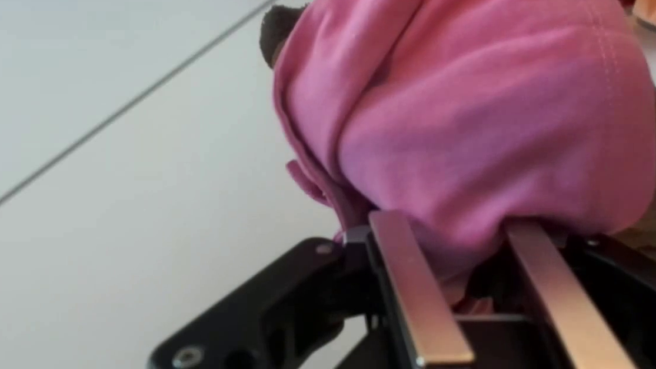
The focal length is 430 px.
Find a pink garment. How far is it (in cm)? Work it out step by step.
Location: (463, 84)
Opposite edges: (292, 145), (639, 46)
Apparent span = sqrt((639 - 292)^2 + (145 - 46)^2) = 361 px
True span ≈ 9.9 cm
Distance = focal length * true span / apparent span = 430 * 9.9 / 361 = 11.8 cm
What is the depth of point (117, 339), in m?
0.629
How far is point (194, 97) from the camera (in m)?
0.737
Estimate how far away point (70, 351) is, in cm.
61.3
